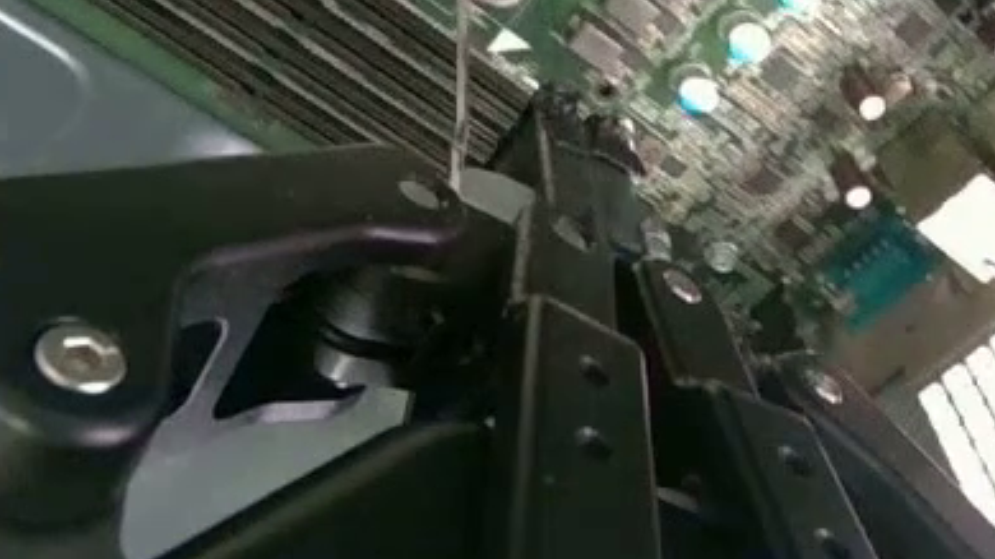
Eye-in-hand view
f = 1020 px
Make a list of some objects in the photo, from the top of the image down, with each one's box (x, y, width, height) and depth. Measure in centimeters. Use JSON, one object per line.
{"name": "cylindrical capacitor", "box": [839, 66, 49, 57], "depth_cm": 20.7}
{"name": "cylindrical capacitor", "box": [676, 66, 46, 51], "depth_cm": 20.8}
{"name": "cylindrical capacitor", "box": [829, 151, 46, 61], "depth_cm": 22.0}

